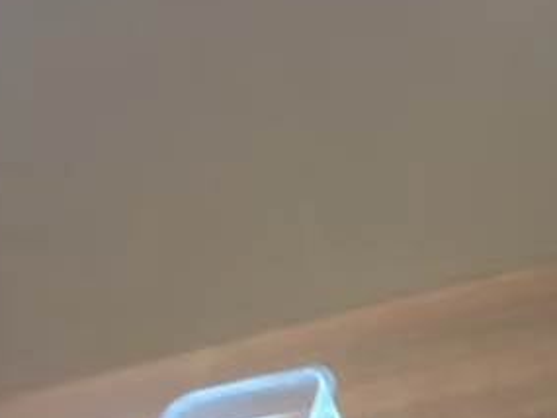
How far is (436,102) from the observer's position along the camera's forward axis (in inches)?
22.61

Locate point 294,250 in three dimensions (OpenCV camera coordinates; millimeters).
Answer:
(19, 45, 681)

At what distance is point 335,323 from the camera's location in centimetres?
69.2

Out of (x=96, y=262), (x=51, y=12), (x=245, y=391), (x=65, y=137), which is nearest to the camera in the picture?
(x=245, y=391)

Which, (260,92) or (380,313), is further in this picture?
(380,313)

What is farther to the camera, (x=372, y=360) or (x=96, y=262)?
(x=96, y=262)

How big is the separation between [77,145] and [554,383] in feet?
1.675

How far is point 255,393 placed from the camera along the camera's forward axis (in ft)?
1.480

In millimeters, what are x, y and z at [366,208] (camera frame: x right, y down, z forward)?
(90, -1, 637)

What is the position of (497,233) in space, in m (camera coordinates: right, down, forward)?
(0.219, 0.024, 0.612)

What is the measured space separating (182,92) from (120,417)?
35.0 cm

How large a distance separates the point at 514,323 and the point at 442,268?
0.116 m

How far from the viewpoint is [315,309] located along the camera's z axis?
27.82 inches

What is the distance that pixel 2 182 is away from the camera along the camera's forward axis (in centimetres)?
73.4

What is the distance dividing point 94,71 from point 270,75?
0.168 metres

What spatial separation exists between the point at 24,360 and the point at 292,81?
511 mm

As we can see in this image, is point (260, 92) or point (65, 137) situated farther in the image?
point (65, 137)

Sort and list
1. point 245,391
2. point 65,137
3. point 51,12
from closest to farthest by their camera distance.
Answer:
point 245,391
point 51,12
point 65,137

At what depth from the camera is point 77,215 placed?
0.729 metres

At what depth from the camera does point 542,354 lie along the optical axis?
489 mm

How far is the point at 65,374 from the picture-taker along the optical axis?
84.2cm

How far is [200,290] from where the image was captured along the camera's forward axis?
2.404 ft

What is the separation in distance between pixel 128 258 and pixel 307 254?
20.2 centimetres
